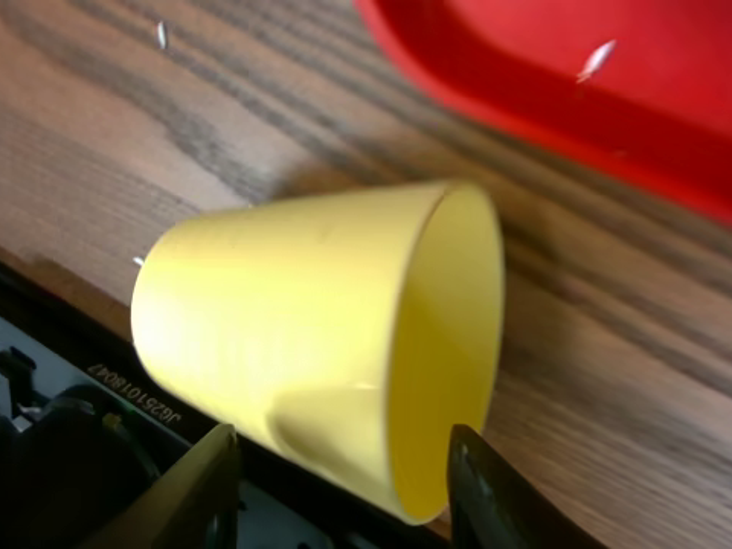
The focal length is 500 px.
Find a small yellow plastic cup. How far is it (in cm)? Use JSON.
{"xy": [317, 302], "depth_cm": 9.5}
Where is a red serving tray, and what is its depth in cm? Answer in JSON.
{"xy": [697, 116], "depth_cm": 10.5}
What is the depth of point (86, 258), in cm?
21.1
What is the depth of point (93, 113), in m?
0.177
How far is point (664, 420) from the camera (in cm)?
13.7
